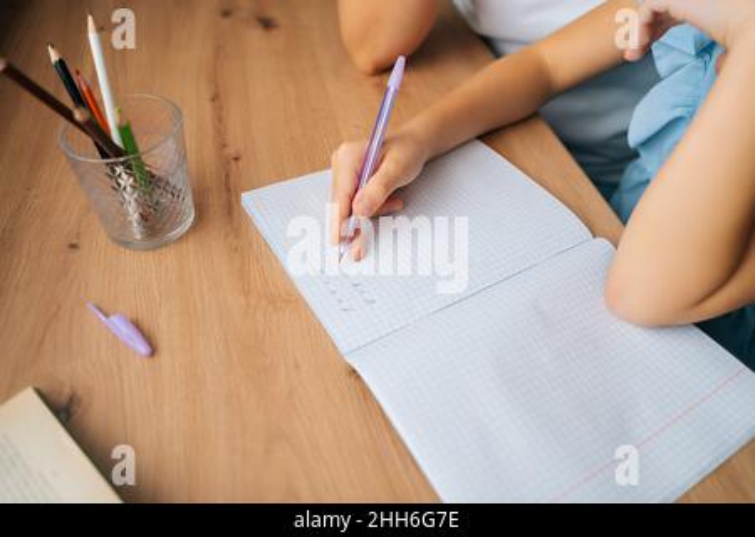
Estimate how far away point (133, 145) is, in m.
0.524
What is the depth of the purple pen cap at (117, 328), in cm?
50.6
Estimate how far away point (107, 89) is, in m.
0.494
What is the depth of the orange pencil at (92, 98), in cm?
51.9
